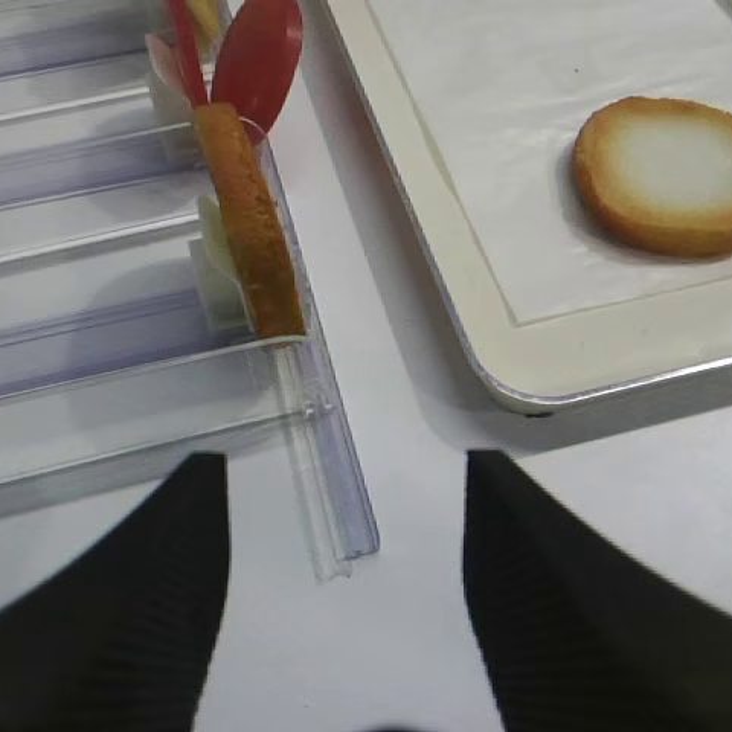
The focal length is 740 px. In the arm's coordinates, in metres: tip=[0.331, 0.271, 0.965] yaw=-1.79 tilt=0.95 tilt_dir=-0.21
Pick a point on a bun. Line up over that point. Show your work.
Bun: at (680, 179)
Spot straight below the gripper: (352, 674)
Offset right in the picture ~ 0.159 m
Offset up in the picture ~ 0.210 m
Picture right, in the arm's axes = (cos(yaw), sin(yaw)) = (cos(-1.79), sin(-1.79)) = (-0.217, -0.976)
Picture up, in the arm's axes = (-sin(yaw), cos(yaw)) = (0.976, -0.217)
Move = offset right * picture right + offset up * picture up = 0.159 * (-0.217, -0.976) + 0.210 * (0.976, -0.217) = (0.170, -0.201) m
New position = tip + move = (0.331, 0.271) + (0.170, -0.201) = (0.501, 0.070) m
Length of the move = sqrt(0.170**2 + (-0.201)**2) = 0.263 m
Lined up before the move (within 0.02 m)? 0.263 >= 0.02, so no
